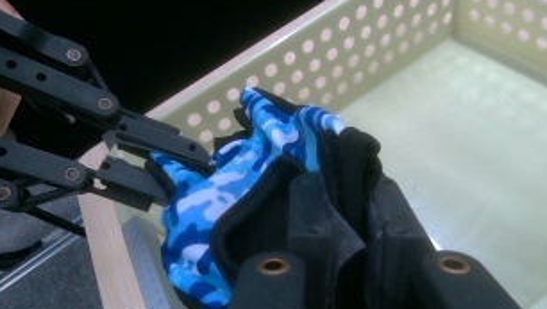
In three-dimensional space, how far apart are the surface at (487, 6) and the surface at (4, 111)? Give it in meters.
roughly 0.307 m

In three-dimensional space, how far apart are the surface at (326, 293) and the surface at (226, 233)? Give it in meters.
roughly 0.032 m

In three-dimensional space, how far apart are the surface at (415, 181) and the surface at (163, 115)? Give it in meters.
roughly 0.166 m

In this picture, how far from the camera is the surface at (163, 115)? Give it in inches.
roughly 9.8 in

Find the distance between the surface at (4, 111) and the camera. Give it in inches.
roughly 7.0 in

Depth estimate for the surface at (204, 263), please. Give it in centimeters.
roughly 9.6 cm

